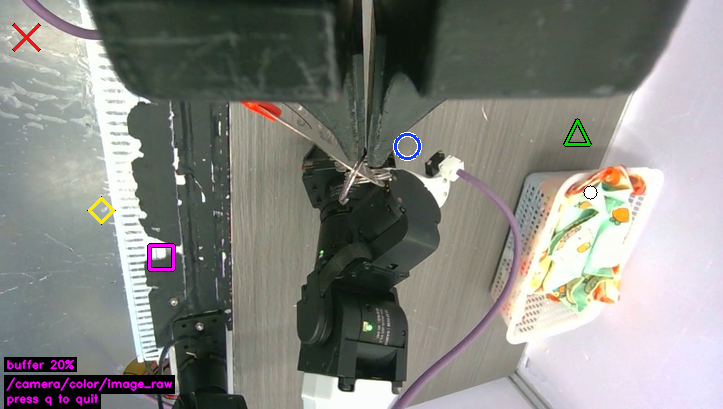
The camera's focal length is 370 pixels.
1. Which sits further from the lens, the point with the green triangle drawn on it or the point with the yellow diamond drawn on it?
The point with the green triangle drawn on it
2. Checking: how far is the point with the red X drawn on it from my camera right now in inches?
Approximately 13.0 in
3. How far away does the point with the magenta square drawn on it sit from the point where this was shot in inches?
Approximately 18.3 in
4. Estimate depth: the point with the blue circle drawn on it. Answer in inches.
Approximately 21.3 in
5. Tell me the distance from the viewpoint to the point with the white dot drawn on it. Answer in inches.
Approximately 21.7 in
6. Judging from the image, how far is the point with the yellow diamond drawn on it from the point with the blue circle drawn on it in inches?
Approximately 15.5 in
